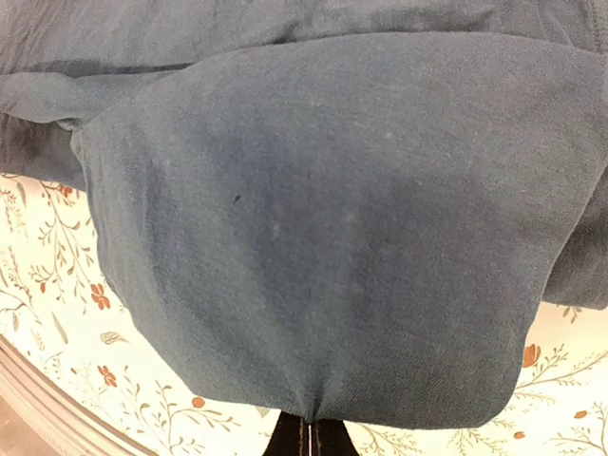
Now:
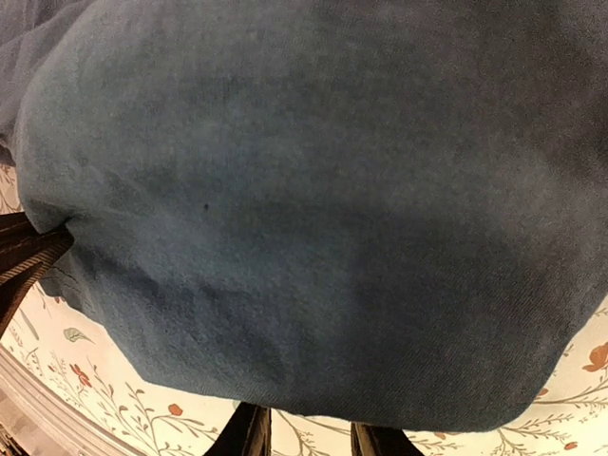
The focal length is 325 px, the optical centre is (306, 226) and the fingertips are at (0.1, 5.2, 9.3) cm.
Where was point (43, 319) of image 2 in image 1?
[78, 324]
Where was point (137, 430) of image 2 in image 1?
[153, 427]
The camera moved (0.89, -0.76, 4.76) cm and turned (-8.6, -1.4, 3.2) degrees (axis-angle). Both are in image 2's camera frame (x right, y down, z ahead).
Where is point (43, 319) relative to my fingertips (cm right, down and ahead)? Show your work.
In image 1: (78, 324)
Lens distortion: too large to triangulate
Depth by eye ≈ 14.6 cm
Right of the camera ≈ -15.9 cm
Down from the camera ≈ 5.7 cm
Offset = (right, down, depth) - fingertips = (-15.9, 5.7, 14.6) - (0.1, 5.2, 9.3) = (-16.0, 0.5, 5.3) cm
Would the fingertips close on that exact spot? no
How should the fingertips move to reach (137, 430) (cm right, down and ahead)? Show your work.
In image 1: (153, 427)
Lens distortion: large, but it has little effect on this depth
Without the rotation = (153, 427) rotated by (8.6, 1.4, -3.2) degrees = (183, 370)
Disparity in y = 370 - 430 = -60 px
Pixels from centre = 370 - 226 = 144 px
Depth = (focal length * move down - pixels from centre * move ahead) / disparity = (325 * (-0.76) - 144 * 4.76) / (-60) = (-247 - 685.44) / (-60) = -932.44 / (-60) = 15.5 cm
Right of the camera ≈ -10.5 cm
Down from the camera ≈ 12.7 cm
Offset = (right, down, depth) - fingertips = (-10.5, 12.7, 15.5) - (0.1, 5.2, 9.3) = (-10.6, 7.5, 6.2) cm
Would the fingertips close on that exact spot? no
